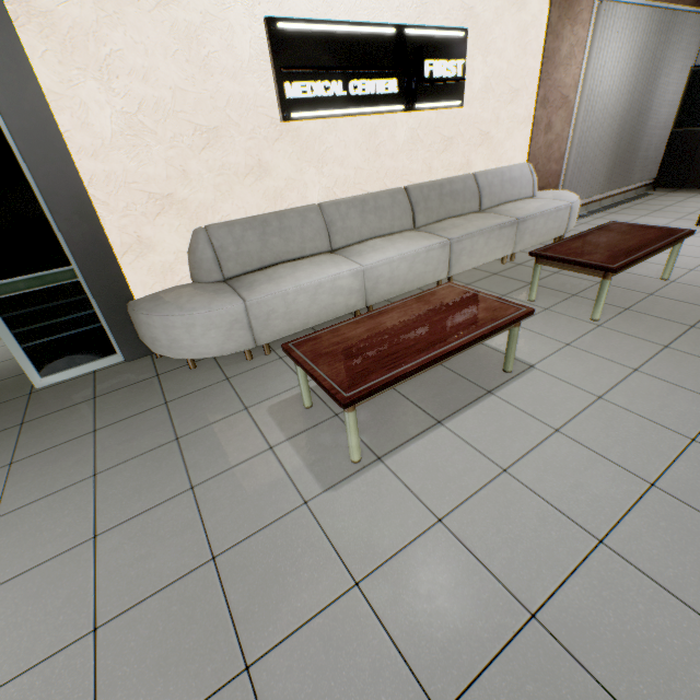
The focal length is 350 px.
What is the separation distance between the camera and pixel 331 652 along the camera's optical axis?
134 cm

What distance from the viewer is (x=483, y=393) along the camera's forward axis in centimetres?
254

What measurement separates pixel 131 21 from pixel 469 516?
4.02 meters

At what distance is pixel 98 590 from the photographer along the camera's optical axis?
1618 millimetres

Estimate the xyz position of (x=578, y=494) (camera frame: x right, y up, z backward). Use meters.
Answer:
(1.17, -0.74, -1.79)

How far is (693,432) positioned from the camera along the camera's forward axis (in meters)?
2.06

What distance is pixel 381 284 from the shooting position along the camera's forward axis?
366cm

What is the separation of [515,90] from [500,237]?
2.22 meters

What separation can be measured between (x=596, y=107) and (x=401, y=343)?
252 inches

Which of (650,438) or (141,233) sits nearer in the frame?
(650,438)

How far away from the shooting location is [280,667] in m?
1.31

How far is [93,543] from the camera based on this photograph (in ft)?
5.98

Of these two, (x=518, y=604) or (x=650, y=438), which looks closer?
(x=518, y=604)

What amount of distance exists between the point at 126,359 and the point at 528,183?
230 inches

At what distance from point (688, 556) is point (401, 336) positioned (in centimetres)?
168

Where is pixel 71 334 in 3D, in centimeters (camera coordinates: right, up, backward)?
(-254, 14, -319)

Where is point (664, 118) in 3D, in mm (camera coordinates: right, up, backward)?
(6272, 4614, -6980)

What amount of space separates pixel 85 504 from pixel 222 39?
3.61 meters

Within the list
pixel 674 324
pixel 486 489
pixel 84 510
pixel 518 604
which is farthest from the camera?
pixel 674 324

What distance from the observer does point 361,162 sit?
13.1ft

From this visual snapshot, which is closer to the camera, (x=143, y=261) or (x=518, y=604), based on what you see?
(x=518, y=604)

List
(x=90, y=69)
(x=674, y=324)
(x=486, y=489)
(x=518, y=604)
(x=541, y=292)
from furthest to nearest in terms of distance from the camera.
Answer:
(x=541, y=292) → (x=674, y=324) → (x=90, y=69) → (x=486, y=489) → (x=518, y=604)

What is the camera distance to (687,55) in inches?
256
